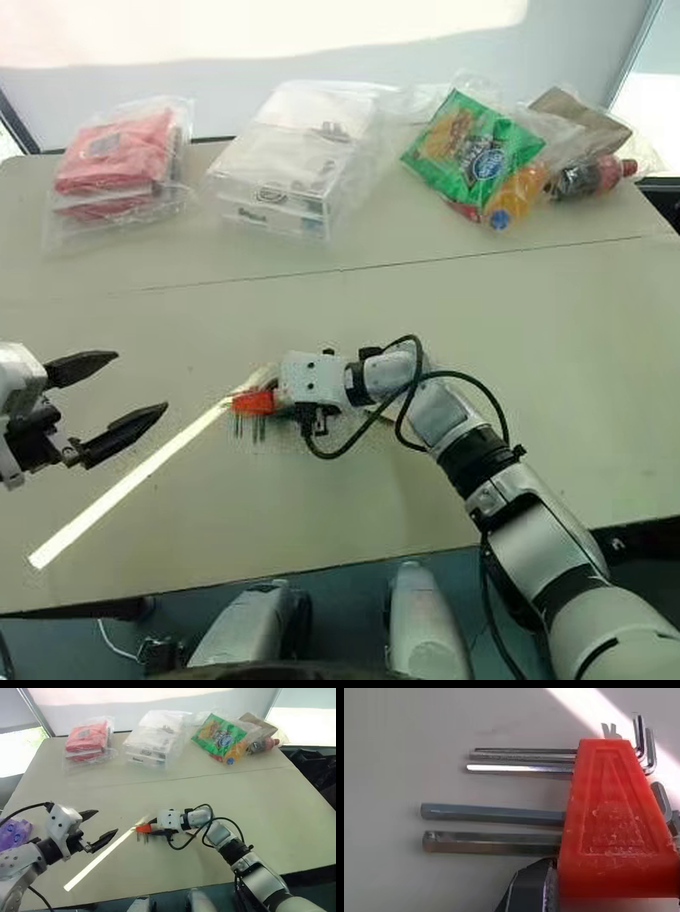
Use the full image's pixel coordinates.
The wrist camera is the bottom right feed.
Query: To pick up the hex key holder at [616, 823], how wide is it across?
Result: 23 millimetres
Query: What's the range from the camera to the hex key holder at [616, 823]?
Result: 98 millimetres
